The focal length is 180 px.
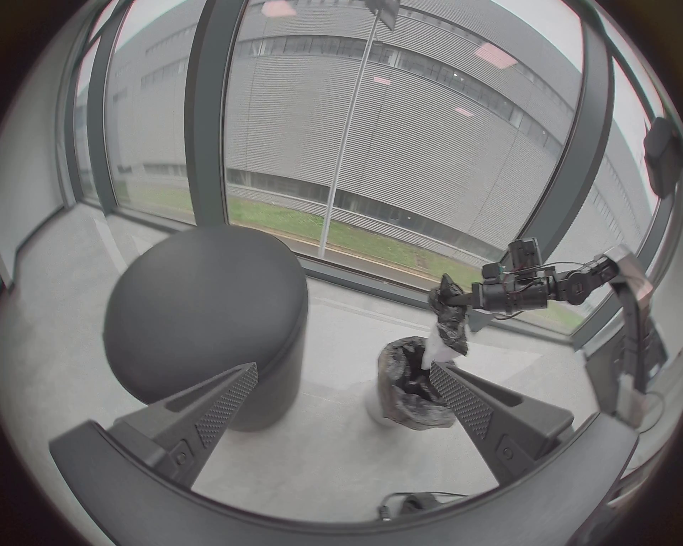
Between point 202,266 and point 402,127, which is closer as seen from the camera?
point 202,266

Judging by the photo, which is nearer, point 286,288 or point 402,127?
point 286,288

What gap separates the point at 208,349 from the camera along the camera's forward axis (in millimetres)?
147

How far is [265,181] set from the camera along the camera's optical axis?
72.3 centimetres

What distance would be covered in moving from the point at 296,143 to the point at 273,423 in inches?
37.54

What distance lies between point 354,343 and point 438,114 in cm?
89.0

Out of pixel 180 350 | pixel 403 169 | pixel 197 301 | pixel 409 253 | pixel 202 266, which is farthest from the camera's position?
pixel 409 253

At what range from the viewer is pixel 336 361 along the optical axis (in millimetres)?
611

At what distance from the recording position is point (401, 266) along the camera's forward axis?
0.880m

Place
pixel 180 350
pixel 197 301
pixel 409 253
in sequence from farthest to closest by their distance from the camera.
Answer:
pixel 409 253 > pixel 197 301 > pixel 180 350

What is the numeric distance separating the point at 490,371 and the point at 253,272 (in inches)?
41.67

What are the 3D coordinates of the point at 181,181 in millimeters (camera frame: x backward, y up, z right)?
(-756, 515, -886)

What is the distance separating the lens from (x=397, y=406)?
32.4cm

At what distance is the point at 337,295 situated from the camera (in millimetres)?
848

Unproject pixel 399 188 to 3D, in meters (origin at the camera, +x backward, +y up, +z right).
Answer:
(-0.661, 0.332, 0.224)

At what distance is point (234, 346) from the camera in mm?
159

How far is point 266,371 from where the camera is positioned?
16.2 centimetres

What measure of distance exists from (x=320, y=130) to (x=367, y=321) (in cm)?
78.1

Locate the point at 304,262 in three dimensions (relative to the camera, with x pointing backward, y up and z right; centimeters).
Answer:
(-90.6, 5.9, -18.4)

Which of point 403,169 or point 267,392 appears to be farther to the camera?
point 403,169

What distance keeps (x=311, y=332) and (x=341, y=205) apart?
526mm

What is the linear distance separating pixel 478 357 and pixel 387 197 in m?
0.867

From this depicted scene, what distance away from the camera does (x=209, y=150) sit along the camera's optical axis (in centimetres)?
57.2
